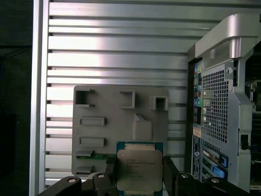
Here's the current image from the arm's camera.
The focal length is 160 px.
Which is the far one, the cpu at (139, 170) or the surface at (37, 105)?
=> surface at (37, 105)
Which is the far one, the surface at (73, 87) or the surface at (170, 166)?
=> surface at (73, 87)
Which is the far one, the plate at (94, 106) or the surface at (229, 112)?
=> plate at (94, 106)
